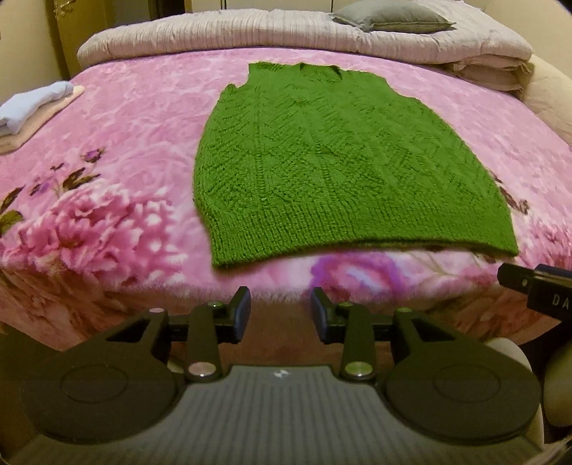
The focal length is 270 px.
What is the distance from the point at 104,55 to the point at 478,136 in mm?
1298

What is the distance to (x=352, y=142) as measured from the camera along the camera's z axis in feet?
1.071

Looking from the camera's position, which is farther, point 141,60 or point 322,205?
point 141,60

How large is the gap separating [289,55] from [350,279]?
73.5 cm

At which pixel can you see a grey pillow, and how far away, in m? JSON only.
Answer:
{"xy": [389, 17], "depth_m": 0.689}

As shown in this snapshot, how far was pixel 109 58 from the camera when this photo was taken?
0.757 meters

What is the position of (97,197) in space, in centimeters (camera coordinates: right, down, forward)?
(-21.6, -3.5, 25.8)

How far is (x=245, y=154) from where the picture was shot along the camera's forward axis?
30.2 cm

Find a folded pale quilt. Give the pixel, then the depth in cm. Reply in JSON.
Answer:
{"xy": [286, 32], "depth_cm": 70.8}

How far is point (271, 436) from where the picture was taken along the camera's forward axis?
0.129ft

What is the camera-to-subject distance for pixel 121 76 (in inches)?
25.08

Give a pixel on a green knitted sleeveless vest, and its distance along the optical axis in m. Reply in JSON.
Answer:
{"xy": [321, 157], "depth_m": 0.308}

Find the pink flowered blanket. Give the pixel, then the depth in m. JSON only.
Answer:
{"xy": [136, 118], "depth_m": 0.414}

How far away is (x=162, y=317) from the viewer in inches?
3.39

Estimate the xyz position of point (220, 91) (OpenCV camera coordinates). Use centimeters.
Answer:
(-12.5, -28.1, 49.1)

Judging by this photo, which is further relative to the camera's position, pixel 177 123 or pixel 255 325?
pixel 177 123

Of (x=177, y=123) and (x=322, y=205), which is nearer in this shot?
(x=322, y=205)

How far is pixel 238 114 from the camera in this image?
1.229 feet

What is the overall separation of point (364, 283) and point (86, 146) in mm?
460

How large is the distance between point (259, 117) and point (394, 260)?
0.909 feet

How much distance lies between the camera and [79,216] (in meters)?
0.238
